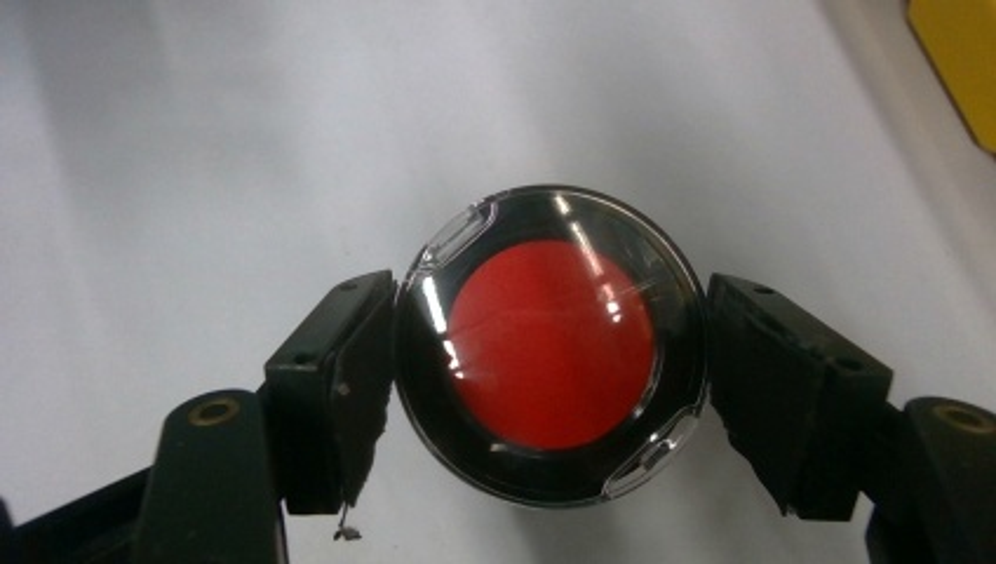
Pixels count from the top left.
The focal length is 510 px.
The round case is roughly 5.1 centimeters across.
